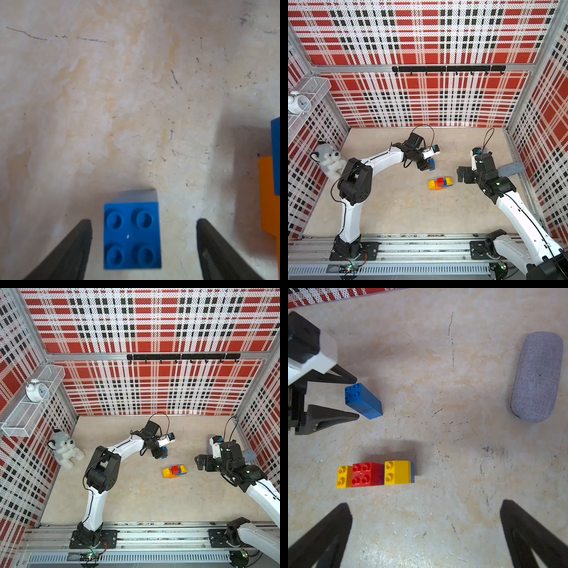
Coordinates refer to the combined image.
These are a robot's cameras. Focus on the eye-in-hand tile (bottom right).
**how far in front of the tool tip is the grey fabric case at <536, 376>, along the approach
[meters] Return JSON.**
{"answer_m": 0.202}

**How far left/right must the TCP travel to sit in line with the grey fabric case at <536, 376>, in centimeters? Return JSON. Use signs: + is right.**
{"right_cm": 18.1}

